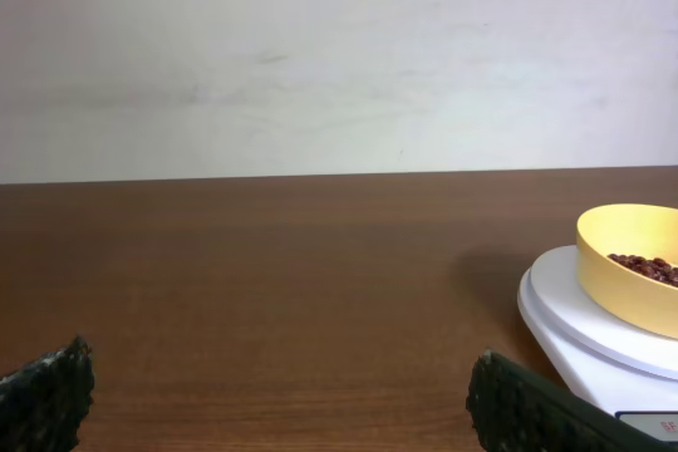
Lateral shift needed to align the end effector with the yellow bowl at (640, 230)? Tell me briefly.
28.7 cm to the right.
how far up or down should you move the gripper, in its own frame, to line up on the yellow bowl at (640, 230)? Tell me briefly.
Move 7.5 cm down.
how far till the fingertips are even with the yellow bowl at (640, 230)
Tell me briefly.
Approximately 22.3 cm.
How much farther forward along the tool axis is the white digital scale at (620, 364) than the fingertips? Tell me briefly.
About 13.0 cm, forward only.
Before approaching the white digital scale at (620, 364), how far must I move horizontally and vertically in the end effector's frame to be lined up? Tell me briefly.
You'd move 22.2 cm to the right and 12.8 cm down.
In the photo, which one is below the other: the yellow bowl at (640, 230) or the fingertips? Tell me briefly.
In the photo, the fingertips are below the yellow bowl at (640, 230).
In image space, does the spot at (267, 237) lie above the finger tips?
Yes.
